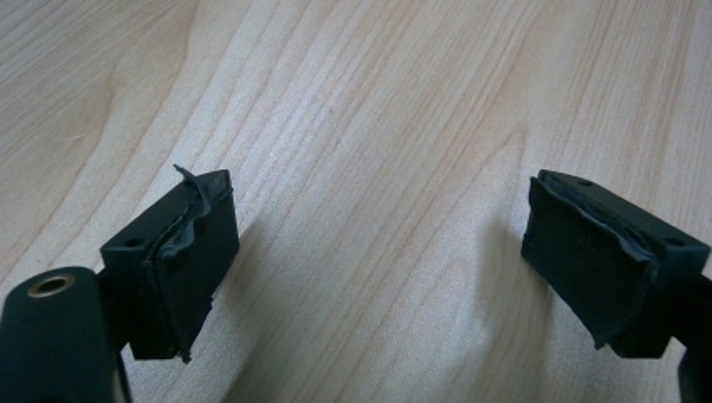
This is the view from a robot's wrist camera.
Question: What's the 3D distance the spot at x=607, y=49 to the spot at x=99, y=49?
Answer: 182 millimeters.

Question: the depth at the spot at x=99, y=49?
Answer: 128 millimeters.

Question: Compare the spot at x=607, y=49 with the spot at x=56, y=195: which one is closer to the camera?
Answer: The spot at x=56, y=195.

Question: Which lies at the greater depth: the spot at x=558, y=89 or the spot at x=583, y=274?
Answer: The spot at x=558, y=89.

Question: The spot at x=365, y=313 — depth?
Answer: 92 millimeters.

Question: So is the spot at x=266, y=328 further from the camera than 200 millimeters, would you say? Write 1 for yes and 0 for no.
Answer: 0

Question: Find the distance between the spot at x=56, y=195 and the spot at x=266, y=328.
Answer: 74 millimeters.

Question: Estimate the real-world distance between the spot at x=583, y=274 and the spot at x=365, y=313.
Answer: 50 millimeters.

